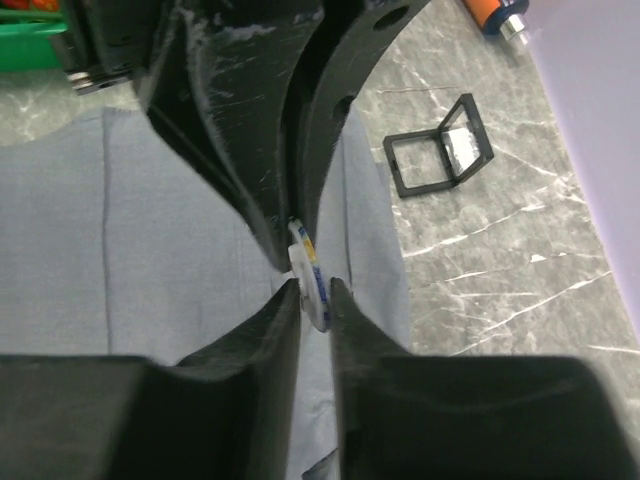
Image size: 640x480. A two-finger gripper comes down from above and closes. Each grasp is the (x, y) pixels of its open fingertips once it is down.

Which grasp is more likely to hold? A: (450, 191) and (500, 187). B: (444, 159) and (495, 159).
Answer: B

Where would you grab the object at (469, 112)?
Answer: [[445, 103], [481, 178]]

